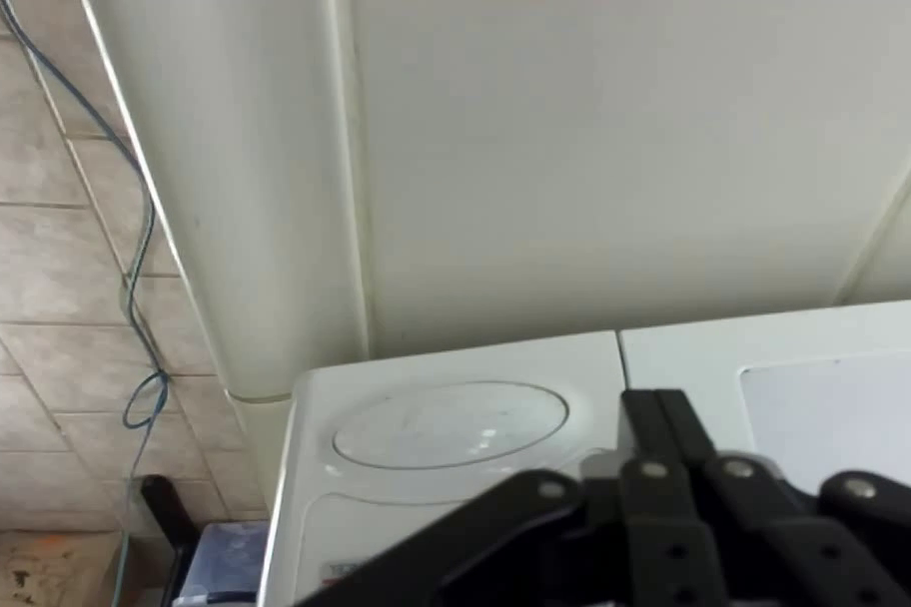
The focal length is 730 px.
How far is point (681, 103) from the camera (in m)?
0.18
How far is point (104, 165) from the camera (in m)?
1.23
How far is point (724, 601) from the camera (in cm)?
8.8
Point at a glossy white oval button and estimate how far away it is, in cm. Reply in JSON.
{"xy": [454, 425], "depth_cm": 19.7}
